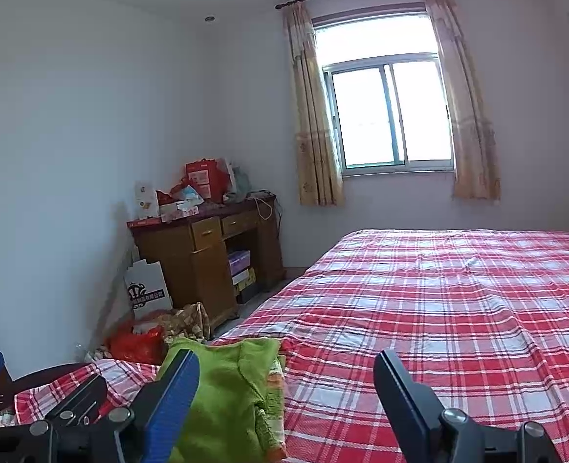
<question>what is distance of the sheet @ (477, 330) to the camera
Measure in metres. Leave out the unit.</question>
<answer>0.48</answer>
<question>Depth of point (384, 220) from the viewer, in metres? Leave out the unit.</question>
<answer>2.30</answer>
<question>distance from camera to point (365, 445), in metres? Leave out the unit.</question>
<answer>0.28</answer>
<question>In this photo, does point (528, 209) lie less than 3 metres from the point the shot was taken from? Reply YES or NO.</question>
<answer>YES.</answer>
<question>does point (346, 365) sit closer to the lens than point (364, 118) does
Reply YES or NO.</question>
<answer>YES.</answer>
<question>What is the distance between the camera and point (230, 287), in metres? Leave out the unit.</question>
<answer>1.98</answer>
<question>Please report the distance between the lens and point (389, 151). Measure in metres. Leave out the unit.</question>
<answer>2.27</answer>
